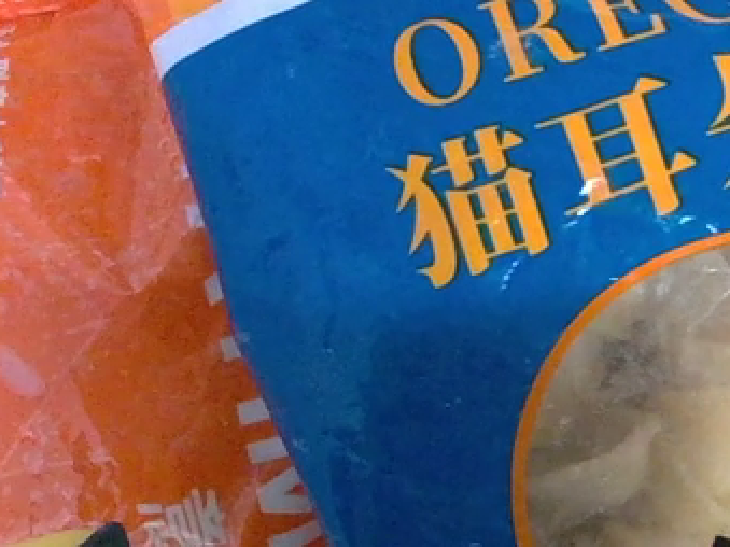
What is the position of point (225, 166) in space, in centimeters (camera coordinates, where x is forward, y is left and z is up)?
(10.8, 1.8, 1.4)

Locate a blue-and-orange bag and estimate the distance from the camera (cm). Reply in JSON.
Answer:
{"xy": [433, 283], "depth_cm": 9.9}

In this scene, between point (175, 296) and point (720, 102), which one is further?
point (175, 296)

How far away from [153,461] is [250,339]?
2.9cm

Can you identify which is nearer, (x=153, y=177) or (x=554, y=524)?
(x=554, y=524)

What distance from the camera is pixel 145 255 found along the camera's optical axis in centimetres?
12.8

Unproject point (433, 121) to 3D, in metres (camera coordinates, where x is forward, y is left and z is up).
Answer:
(0.101, -0.008, 0.018)

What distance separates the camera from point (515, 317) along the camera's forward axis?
0.097m

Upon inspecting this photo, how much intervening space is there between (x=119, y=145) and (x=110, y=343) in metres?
0.034

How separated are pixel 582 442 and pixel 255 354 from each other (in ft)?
0.136

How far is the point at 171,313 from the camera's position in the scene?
126 mm

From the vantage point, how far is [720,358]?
96 mm

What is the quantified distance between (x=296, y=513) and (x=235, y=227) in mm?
45

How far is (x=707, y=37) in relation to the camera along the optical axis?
0.318 ft

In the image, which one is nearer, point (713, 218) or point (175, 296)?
point (713, 218)

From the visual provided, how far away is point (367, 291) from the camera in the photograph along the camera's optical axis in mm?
101

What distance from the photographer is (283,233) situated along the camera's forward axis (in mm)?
105

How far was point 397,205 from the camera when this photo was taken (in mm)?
101
